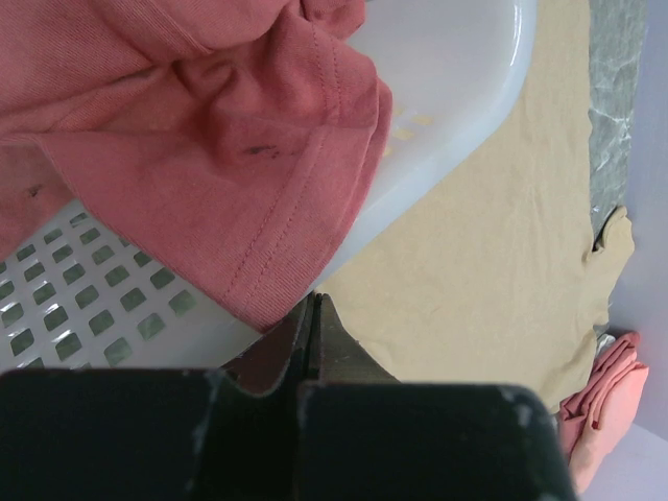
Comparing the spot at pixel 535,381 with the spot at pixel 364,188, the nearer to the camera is the spot at pixel 364,188.
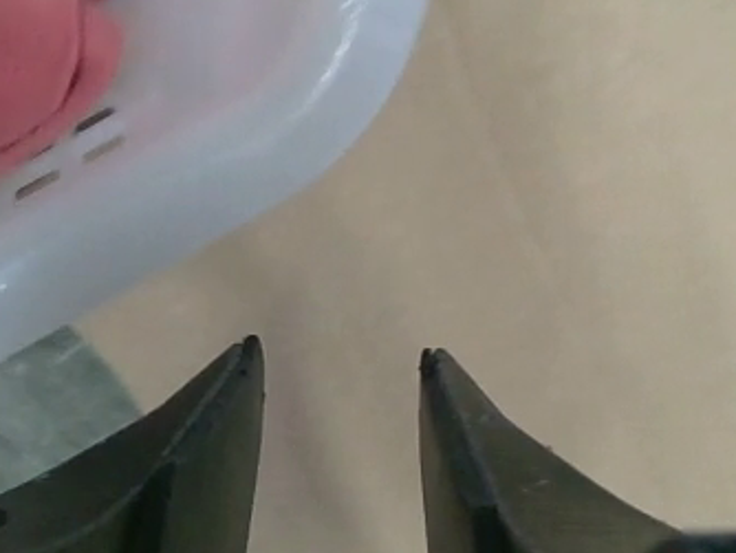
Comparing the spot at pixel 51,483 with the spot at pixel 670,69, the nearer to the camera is the spot at pixel 51,483.
